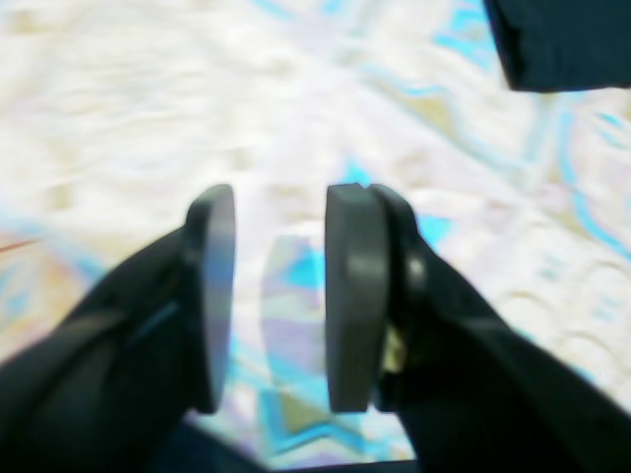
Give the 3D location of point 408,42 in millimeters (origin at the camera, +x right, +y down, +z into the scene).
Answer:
(32, -68, 190)

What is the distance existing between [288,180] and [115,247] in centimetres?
5.7

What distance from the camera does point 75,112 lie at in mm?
156

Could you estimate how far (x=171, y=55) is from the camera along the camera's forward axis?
0.548ft

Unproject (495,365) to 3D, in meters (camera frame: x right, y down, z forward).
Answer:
(0.024, 0.017, 0.070)

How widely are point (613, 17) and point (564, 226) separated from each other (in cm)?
8.8

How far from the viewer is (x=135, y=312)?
8.0 centimetres

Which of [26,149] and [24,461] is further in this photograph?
[26,149]

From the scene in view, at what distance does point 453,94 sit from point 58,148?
131 millimetres

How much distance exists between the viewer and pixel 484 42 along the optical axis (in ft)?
0.65

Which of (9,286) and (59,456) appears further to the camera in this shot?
(9,286)

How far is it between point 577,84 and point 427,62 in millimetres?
61

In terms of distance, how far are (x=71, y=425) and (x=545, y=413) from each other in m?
0.06

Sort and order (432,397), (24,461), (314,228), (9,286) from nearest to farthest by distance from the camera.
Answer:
(24,461) < (432,397) < (9,286) < (314,228)

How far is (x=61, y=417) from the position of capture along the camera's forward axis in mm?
63

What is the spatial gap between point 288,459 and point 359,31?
0.14 m

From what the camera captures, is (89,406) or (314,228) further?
(314,228)

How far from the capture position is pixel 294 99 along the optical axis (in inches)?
6.94

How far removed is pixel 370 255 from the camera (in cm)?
9.0

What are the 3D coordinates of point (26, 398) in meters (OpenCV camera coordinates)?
(-0.034, 0.019, 0.061)

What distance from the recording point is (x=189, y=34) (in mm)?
170

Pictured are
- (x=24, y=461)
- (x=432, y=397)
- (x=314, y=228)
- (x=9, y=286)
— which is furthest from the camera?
(x=314, y=228)

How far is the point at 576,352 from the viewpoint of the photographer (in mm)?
190
